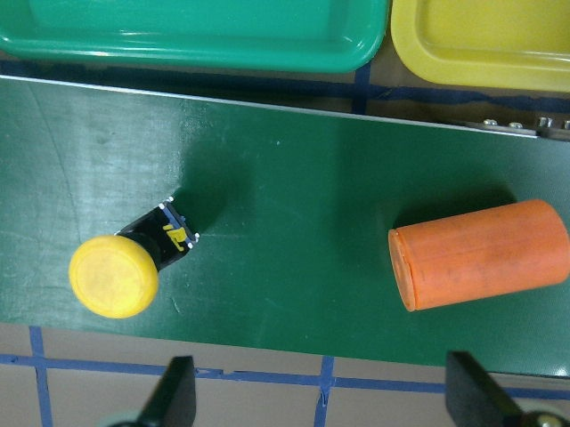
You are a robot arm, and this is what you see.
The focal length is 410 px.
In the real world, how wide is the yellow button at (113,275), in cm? 4.0 centimeters
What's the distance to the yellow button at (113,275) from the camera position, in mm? 188 millimeters
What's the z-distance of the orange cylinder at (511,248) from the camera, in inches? 8.4 inches
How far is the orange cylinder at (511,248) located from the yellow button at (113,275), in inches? 7.7 inches
